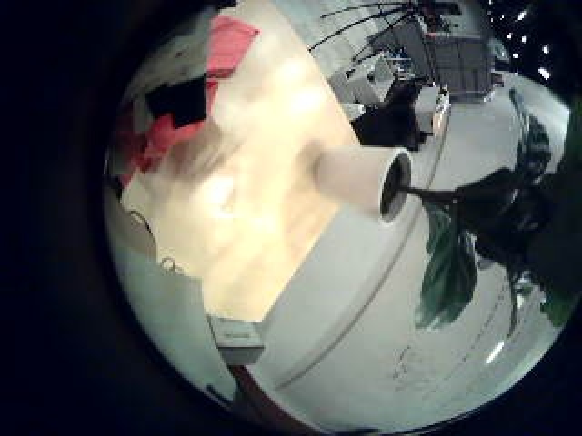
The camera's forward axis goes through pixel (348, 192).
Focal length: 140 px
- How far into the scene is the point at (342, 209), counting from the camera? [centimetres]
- Around 102.6 centimetres.
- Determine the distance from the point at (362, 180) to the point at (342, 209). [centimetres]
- Around 78.2 centimetres.
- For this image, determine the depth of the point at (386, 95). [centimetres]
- Around 105.6 centimetres.
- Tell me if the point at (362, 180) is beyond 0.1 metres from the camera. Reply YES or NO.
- YES.
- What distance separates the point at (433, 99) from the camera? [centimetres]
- Around 74.2 centimetres.
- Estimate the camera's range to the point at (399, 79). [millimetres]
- Around 1163 millimetres.
